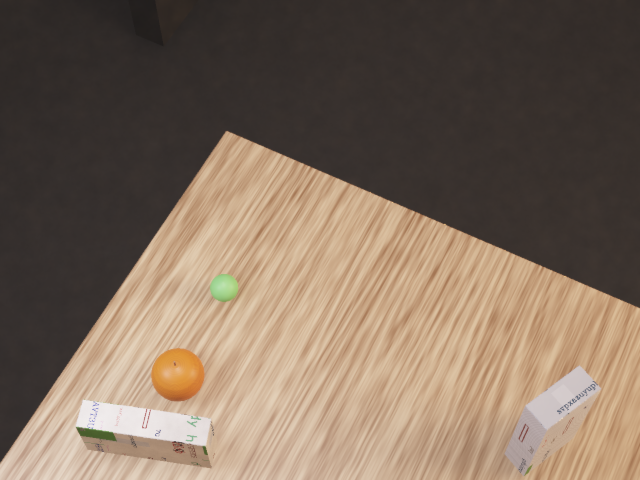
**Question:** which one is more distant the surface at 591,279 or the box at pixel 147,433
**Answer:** the surface at 591,279

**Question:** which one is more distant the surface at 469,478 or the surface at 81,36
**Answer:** the surface at 81,36

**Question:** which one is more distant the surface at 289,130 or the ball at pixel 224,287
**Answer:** the surface at 289,130

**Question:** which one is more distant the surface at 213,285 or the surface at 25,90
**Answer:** the surface at 25,90

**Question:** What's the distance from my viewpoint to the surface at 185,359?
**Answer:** 1.47 m

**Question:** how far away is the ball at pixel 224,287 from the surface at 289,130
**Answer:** 1.30 m

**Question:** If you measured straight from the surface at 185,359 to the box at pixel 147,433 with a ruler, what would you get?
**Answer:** 0.12 m

